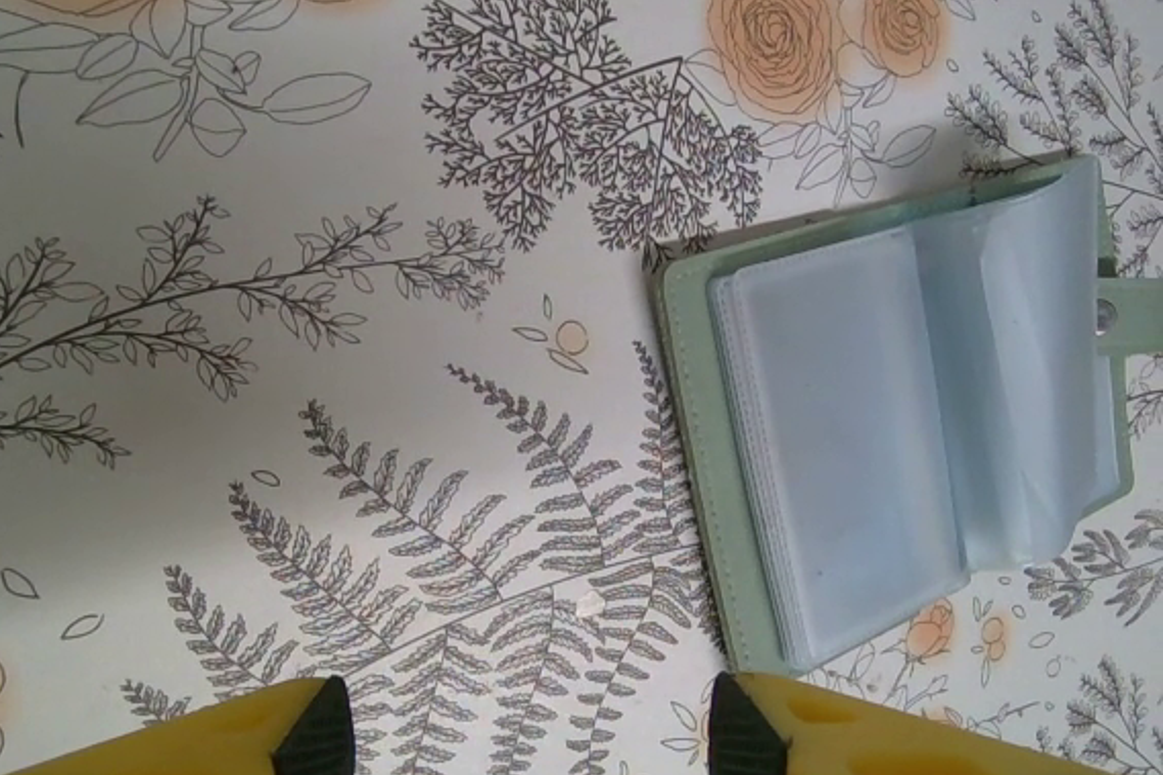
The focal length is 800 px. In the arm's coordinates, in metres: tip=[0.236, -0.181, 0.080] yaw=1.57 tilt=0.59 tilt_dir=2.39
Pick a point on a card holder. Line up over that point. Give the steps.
Card holder: pixel (910, 438)
Where the gripper would land: (382, 586)
Gap right in the picture ~ 0.129 m
Gap up in the picture ~ 0.025 m
Picture right, in the arm's axes = (cos(yaw), sin(yaw)) = (cos(1.57), sin(1.57)) = (0.001, 1.000)
Picture up, in the arm's axes = (-sin(yaw), cos(yaw)) = (-1.000, 0.001)
Move = gap right * picture right + gap up * picture up = 0.129 * (0.001, 1.000) + 0.025 * (-1.000, 0.001) = (-0.025, 0.129) m
Goal = tip + move = (0.236, -0.181) + (-0.025, 0.129) = (0.211, -0.052) m
Length of the move = sqrt((-0.025)**2 + 0.129**2) = 0.131 m
Lined up to begin with (within 0.02 m)? 0.131 >= 0.02, so no
